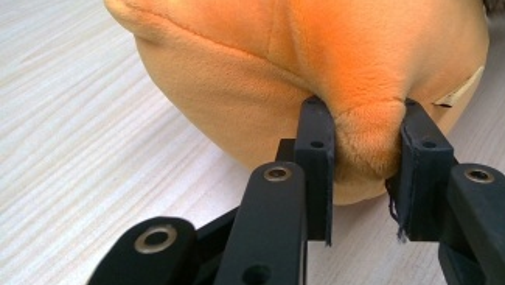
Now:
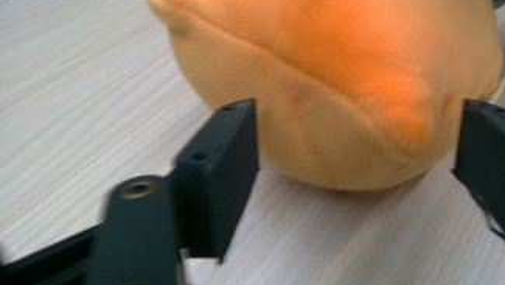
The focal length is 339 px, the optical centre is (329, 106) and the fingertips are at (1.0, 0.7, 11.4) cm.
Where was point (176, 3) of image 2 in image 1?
[142, 9]
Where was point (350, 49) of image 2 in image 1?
[333, 54]
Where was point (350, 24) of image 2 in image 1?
[332, 24]
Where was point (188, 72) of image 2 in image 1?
[163, 83]
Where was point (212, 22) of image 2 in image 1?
[188, 29]
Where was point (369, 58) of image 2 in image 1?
[352, 64]
